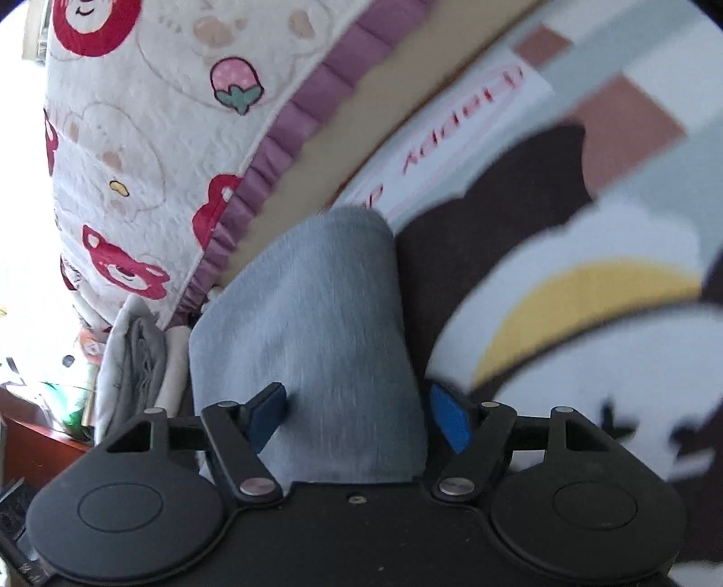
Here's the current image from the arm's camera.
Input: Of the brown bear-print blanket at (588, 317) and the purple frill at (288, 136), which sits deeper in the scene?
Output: purple frill
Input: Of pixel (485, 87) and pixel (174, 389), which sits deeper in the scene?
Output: pixel (174, 389)
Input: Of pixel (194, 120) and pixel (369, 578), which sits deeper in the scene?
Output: pixel (194, 120)
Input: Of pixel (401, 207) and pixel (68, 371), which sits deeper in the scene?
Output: pixel (68, 371)
